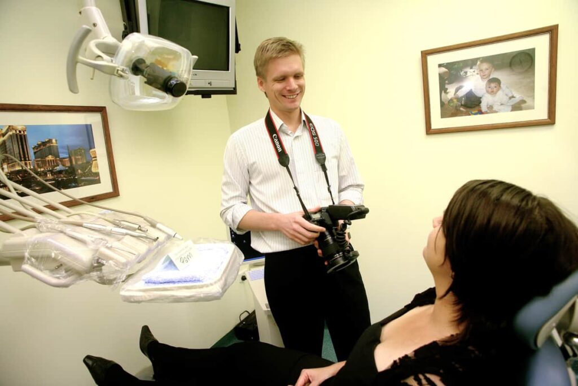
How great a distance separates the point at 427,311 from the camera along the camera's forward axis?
2.97 feet

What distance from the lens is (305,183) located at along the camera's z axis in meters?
1.30

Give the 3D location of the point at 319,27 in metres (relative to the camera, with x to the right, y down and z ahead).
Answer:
(0.20, -1.06, 2.00)

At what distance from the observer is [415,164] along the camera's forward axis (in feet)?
6.20

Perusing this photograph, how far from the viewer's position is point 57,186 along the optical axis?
58.2 inches

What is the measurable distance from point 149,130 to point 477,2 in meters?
1.91

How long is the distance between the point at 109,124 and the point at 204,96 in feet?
1.80

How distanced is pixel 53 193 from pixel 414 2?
2072 mm

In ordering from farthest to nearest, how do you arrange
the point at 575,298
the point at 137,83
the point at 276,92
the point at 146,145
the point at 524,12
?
the point at 146,145 → the point at 524,12 → the point at 276,92 → the point at 137,83 → the point at 575,298

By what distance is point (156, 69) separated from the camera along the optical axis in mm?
722

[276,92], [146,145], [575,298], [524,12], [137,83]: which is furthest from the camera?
[146,145]

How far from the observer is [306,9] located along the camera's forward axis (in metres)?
2.02

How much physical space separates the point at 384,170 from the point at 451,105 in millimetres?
522

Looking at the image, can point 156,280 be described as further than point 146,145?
No

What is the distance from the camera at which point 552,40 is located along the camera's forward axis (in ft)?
4.77

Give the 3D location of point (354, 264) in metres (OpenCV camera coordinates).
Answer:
(0.28, 0.30, 1.33)

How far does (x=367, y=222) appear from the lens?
2.11 m

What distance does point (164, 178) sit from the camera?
6.57ft

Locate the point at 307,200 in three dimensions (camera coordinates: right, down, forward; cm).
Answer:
(8, 3, 130)

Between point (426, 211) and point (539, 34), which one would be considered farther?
point (426, 211)

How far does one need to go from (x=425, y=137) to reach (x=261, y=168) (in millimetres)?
1084

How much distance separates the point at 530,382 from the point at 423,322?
0.28 metres

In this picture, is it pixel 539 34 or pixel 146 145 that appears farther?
pixel 146 145
